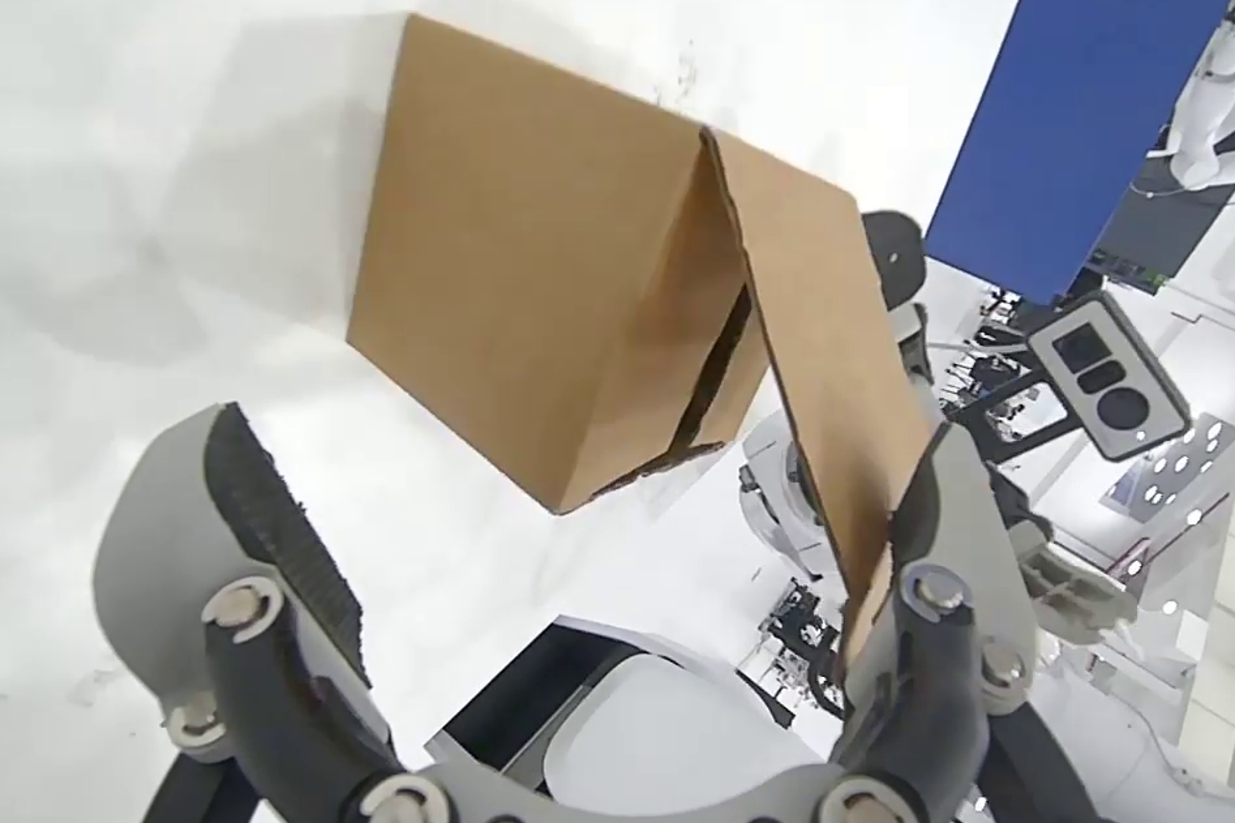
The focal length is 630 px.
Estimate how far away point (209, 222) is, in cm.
12.4
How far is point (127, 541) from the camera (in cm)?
7.7
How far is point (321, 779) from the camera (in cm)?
6.4
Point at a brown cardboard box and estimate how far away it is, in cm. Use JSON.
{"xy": [584, 271], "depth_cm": 11.9}
